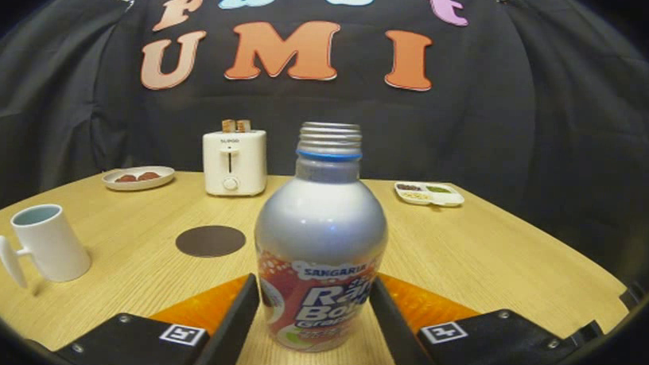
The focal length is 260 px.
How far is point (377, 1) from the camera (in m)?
0.683
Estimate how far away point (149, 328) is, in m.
0.067
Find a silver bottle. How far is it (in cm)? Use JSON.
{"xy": [320, 243], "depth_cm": 10.4}
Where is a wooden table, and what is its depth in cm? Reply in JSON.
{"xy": [506, 267], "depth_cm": 27.1}
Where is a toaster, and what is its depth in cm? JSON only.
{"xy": [234, 162], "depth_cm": 59.4}
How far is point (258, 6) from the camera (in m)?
0.729
